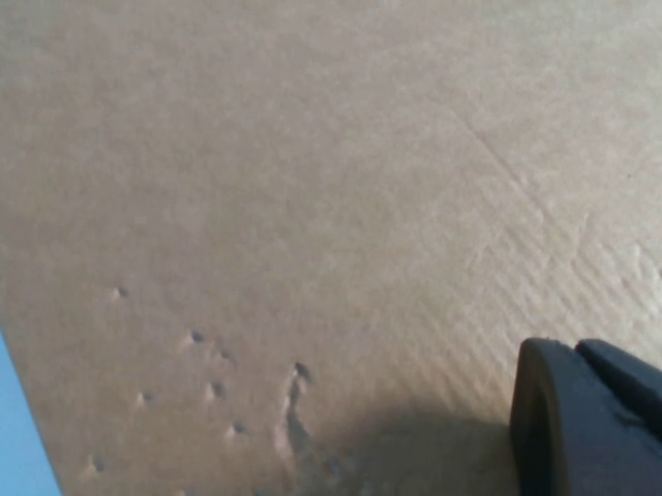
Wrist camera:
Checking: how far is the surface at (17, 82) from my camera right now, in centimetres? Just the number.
14.7

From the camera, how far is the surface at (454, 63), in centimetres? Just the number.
17.5

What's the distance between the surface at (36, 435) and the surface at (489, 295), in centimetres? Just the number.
9.2

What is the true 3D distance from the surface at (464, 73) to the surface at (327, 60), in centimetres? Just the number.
3.8

